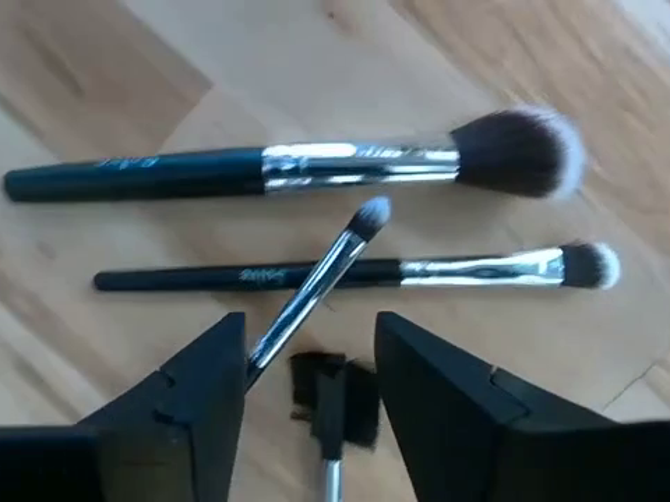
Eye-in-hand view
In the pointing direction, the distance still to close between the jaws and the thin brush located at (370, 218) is 5 millimeters.
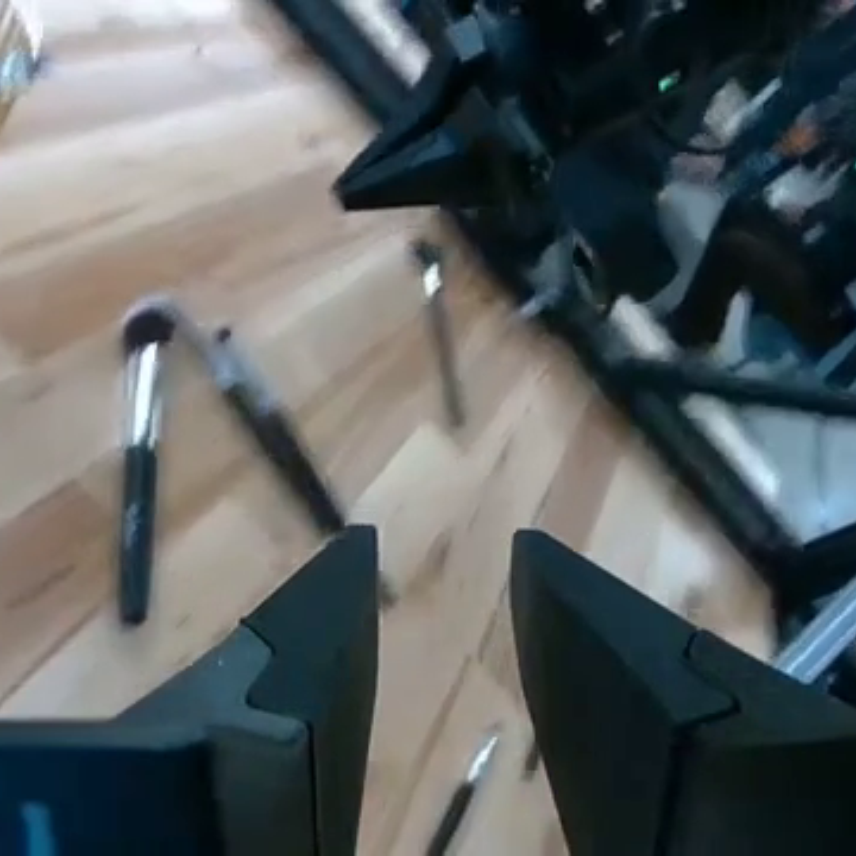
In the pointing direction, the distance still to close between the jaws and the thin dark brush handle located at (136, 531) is 154 millimeters.
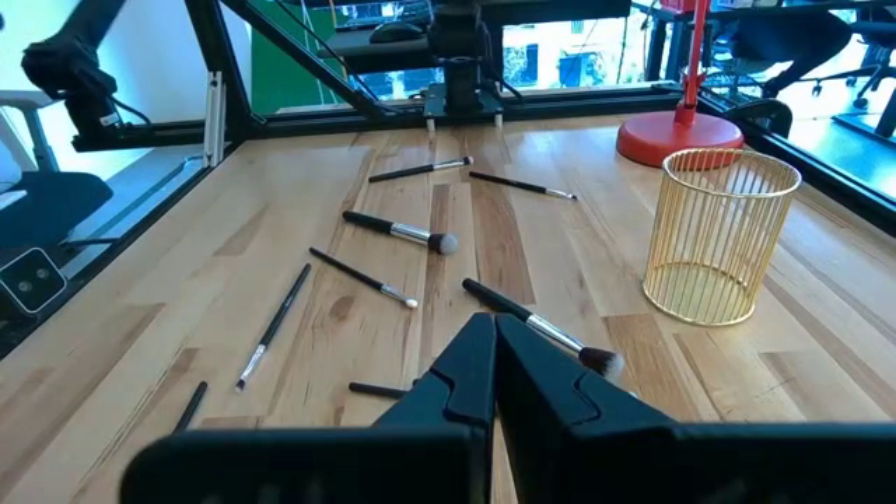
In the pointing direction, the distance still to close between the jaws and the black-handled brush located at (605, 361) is 142 millimeters.
